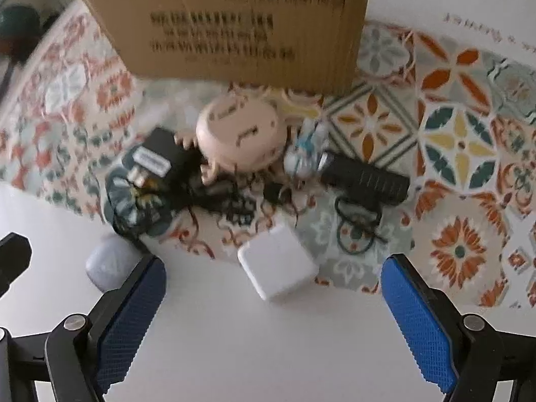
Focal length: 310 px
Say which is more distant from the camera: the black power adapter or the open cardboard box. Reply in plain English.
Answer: The black power adapter sits farther back.
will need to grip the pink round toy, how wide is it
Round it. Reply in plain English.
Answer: Looks like 7 centimeters.
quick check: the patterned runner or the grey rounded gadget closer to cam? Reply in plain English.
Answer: The grey rounded gadget is in front.
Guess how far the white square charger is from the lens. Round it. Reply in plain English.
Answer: That's 20 centimeters.
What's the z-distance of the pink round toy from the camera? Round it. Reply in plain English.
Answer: The depth is 23 centimeters.
